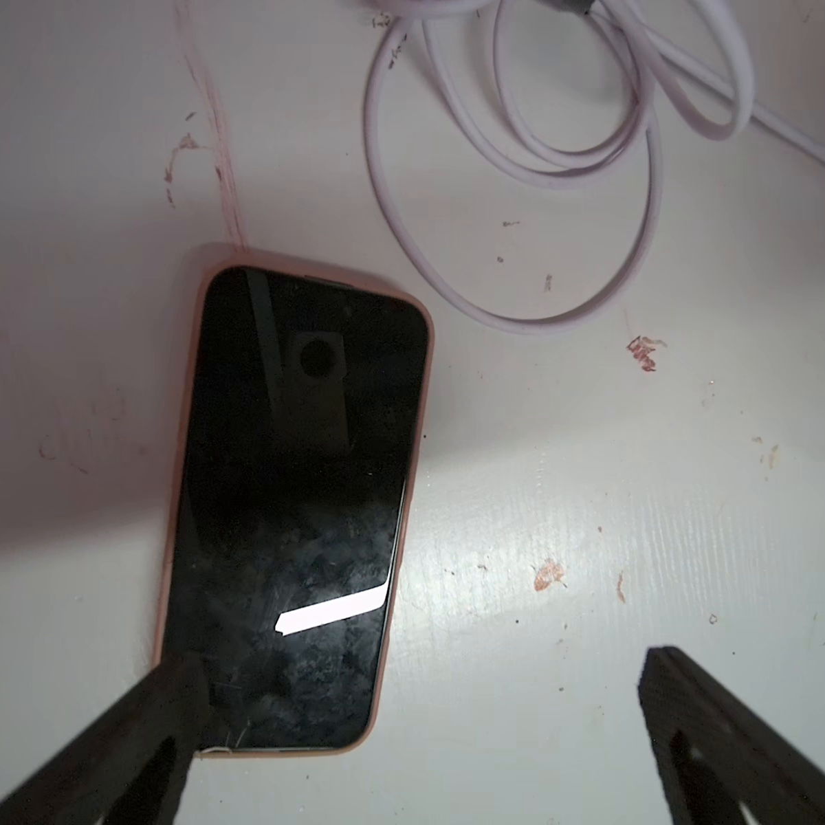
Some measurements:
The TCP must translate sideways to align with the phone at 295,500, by 0.042 m left.
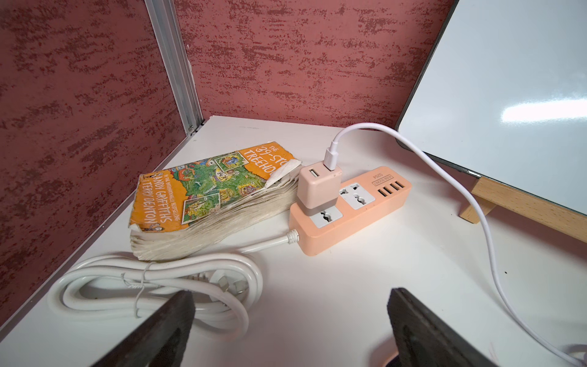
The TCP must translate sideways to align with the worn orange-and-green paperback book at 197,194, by 0.110 m left.
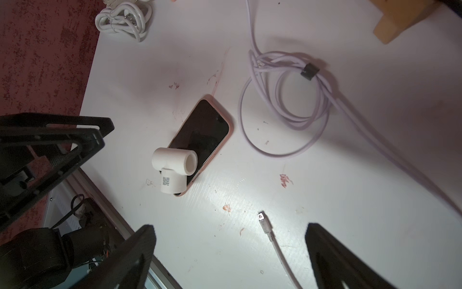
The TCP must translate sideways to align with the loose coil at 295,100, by 0.082 m right.
